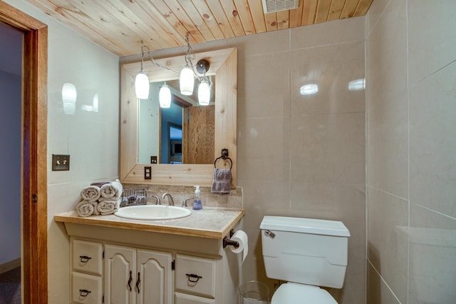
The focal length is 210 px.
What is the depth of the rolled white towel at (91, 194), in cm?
139.3
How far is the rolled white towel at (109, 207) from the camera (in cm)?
139.9
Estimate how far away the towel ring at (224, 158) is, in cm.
157.2
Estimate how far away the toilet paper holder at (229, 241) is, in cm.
115.9
